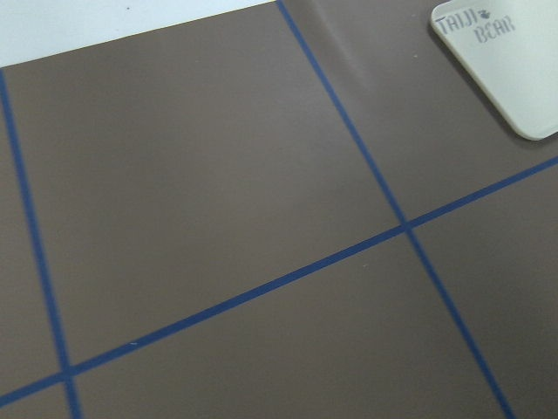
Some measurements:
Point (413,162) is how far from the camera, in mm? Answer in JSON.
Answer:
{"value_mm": 541}
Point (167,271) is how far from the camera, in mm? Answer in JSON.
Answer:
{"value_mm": 439}
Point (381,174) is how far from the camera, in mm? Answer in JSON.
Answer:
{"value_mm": 527}
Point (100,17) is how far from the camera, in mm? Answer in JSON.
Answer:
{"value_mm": 580}
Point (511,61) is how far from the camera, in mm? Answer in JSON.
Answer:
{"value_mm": 636}
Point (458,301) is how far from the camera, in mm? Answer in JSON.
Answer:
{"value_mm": 480}
